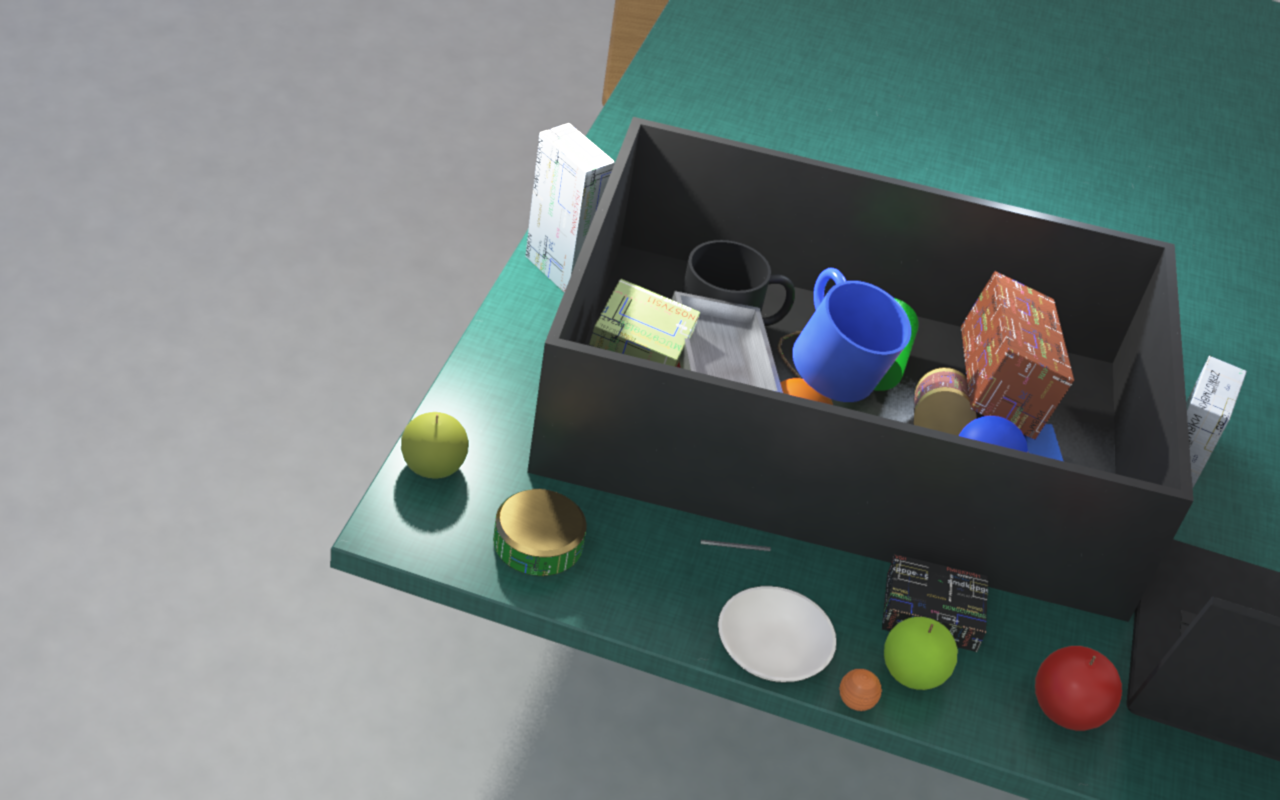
Less than 240 cm between the lens and the can at pixel (539, 532)? (Y/N)
Y
What's the range from the camera to the bottle at pixel (943, 402), in cm? Number only.
164
In this picture, how far from the camera is the box at pixel (644, 325), in cm? Number only.
162
